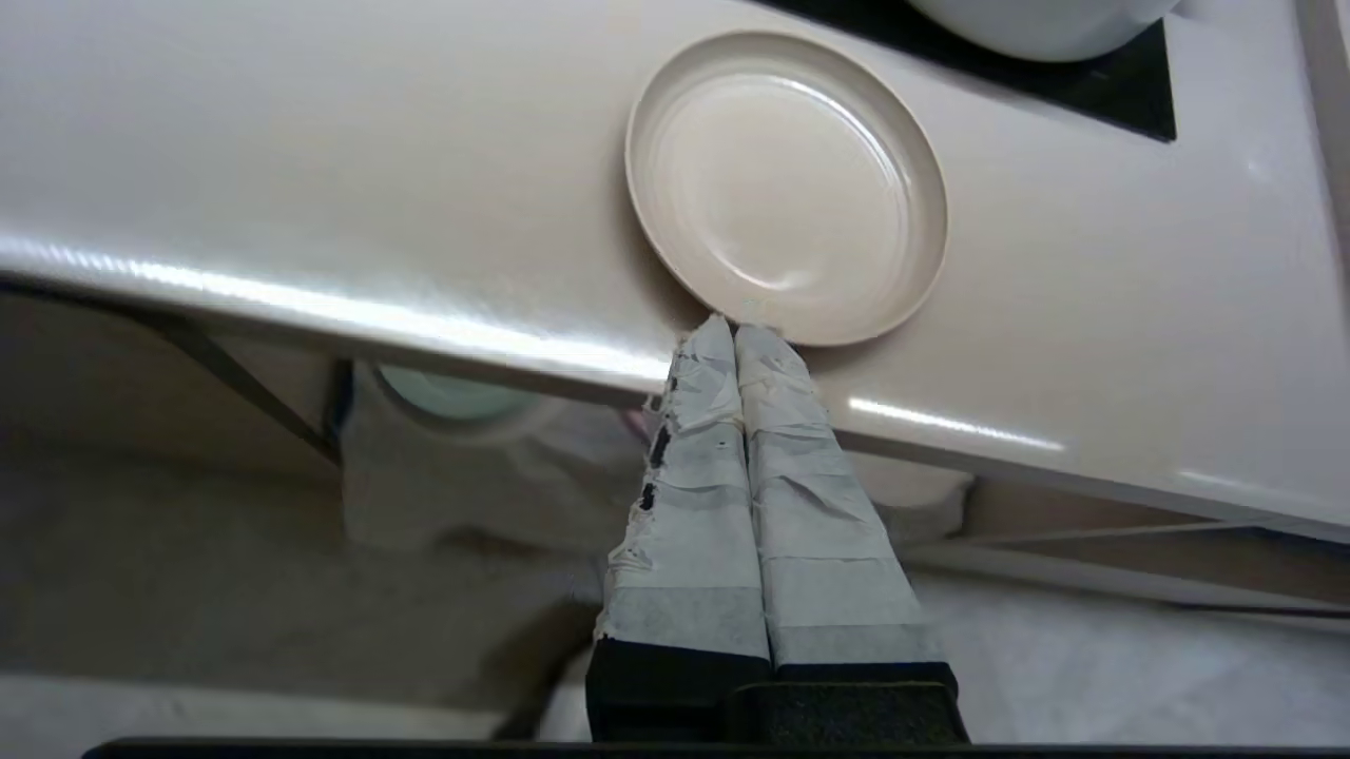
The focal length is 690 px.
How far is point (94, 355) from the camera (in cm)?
40.6
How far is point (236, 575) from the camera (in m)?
0.97
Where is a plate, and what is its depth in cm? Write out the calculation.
Location: (786, 185)
Endpoints: (631, 125), (944, 246)
Size in pixels = √((944 − 631)² + (246 − 125)²) = 336 px
Real size ≈ 19.5 cm
Depth = focal length × real size / size in pixels = 690 × 19.5 / 336 = 40.0 cm
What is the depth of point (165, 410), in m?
0.56
